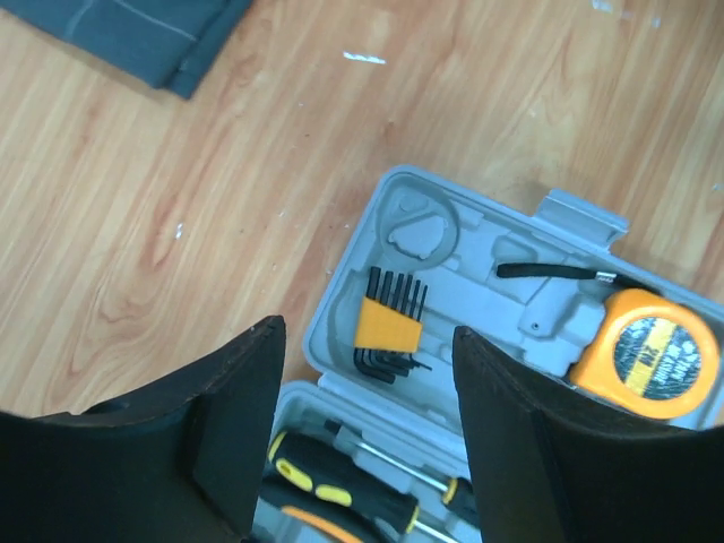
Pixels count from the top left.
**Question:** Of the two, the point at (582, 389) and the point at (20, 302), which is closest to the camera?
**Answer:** the point at (582, 389)

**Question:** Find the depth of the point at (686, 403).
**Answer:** ~8 inches

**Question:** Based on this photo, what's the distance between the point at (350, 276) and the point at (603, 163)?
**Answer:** ~6 inches

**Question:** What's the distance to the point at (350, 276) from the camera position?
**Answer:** ~10 inches

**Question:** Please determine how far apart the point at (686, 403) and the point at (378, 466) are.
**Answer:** ~6 inches

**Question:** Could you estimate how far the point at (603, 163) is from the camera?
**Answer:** ~10 inches

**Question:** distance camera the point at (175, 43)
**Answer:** ~10 inches

